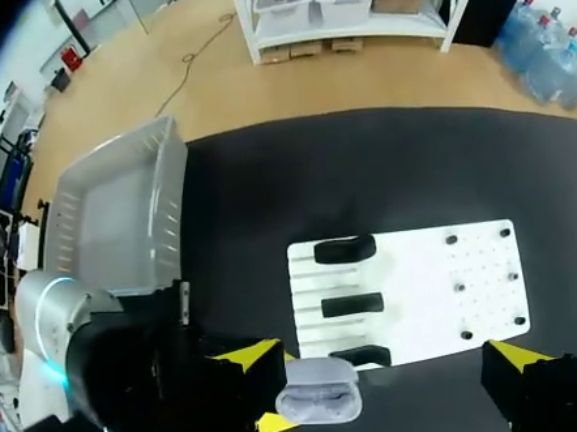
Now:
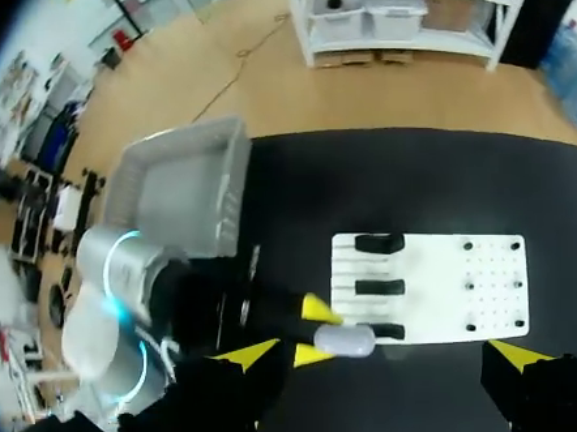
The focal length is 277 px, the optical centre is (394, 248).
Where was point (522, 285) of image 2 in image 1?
[518, 276]
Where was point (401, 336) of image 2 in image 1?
[386, 360]
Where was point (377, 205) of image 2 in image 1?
[337, 203]
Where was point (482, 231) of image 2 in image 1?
[464, 220]
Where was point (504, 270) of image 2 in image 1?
[496, 262]
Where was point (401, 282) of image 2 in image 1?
[378, 296]
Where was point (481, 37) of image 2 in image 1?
[433, 18]
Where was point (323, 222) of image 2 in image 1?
[277, 231]
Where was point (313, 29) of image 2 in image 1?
[259, 23]
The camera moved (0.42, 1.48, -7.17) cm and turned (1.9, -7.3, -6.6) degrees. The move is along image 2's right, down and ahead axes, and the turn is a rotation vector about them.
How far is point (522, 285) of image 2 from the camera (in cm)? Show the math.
Match in image 1: (518, 276)
Lens distortion: too large to triangulate
Depth by eye ≈ 39.1 cm
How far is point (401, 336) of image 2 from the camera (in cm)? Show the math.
Match in image 1: (386, 360)
Lens distortion: too large to triangulate
Depth by eye ≈ 33.6 cm
